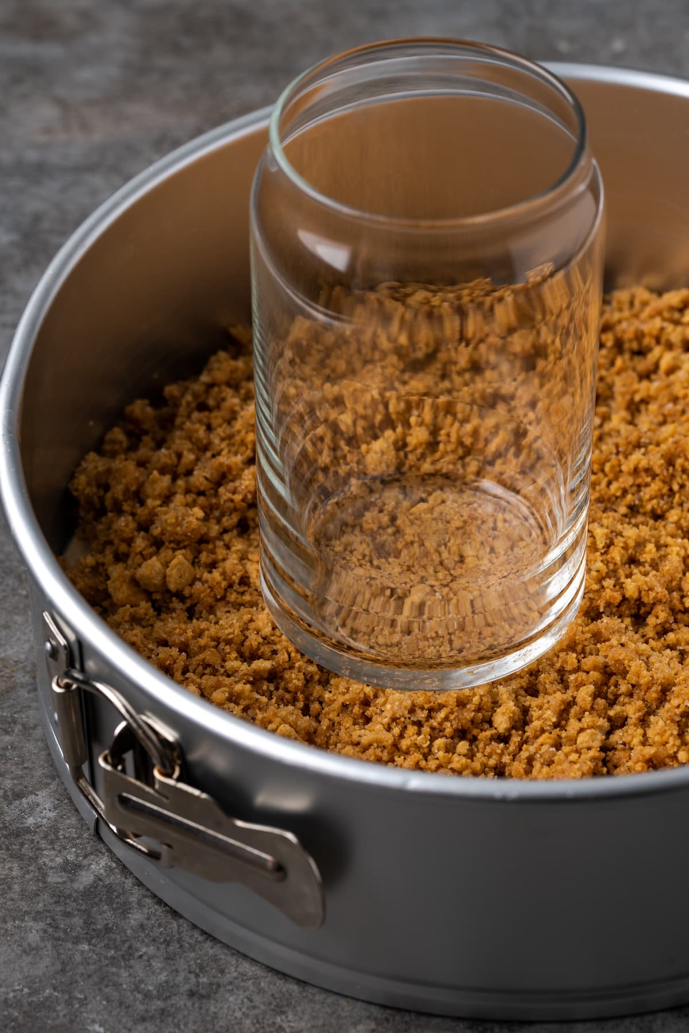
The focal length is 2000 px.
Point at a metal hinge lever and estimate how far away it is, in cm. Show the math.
Pixel: (174, 800)
Edge pixels: (43, 620), (316, 927)
Size in pixels = sqrt((316 - 43)^2 + (927 - 620)^2) = 411 px
Physical size ≈ 7.9 cm
Depth = focal length * physical size / size in pixels = 2000 * 7.9 / 411 = 38.4 cm
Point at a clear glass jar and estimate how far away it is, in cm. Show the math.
Pixel: (426, 360)
Edge pixels: (421, 685), (432, 39)
Size in pixels = sqrt((432 - 421)^2 + (685 - 39)^2) = 646 px
Physical size ≈ 14.4 cm
Depth = focal length * physical size / size in pixels = 2000 * 14.4 / 646 = 44.6 cm
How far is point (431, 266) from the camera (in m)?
0.40
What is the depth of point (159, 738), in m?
0.39
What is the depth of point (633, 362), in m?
0.50
